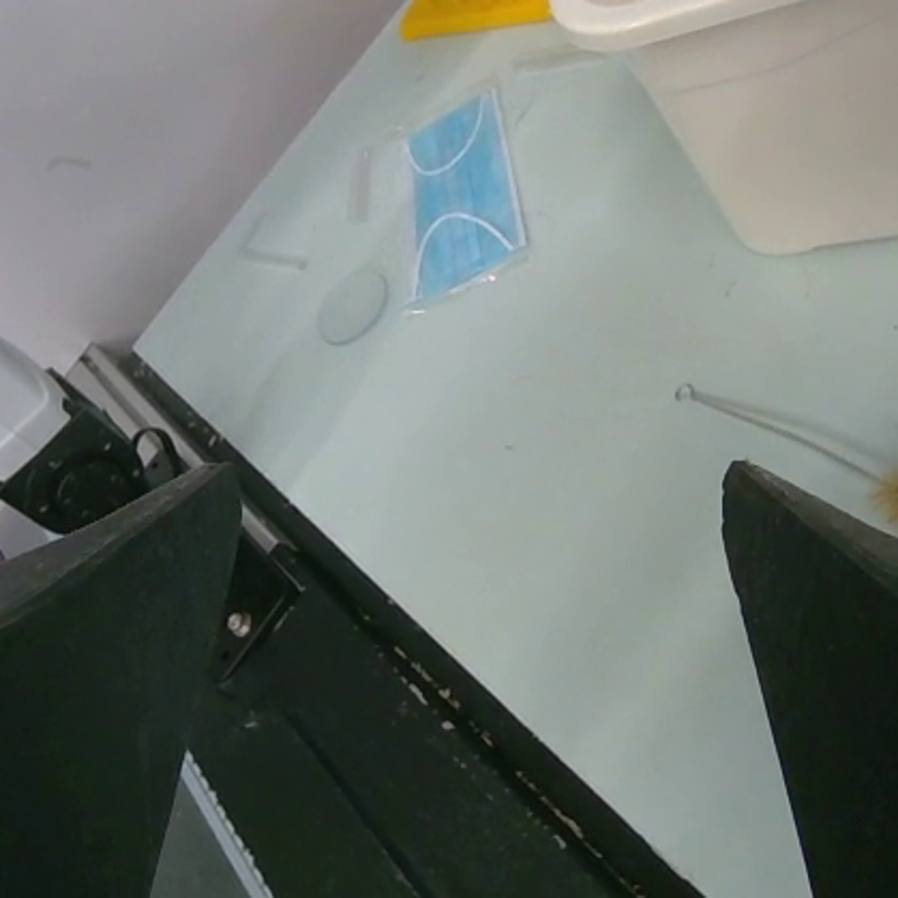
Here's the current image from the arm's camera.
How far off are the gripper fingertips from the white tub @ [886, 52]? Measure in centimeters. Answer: Approx. 25 centimeters
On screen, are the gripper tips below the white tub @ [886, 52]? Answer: Yes
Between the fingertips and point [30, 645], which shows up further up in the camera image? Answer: The fingertips
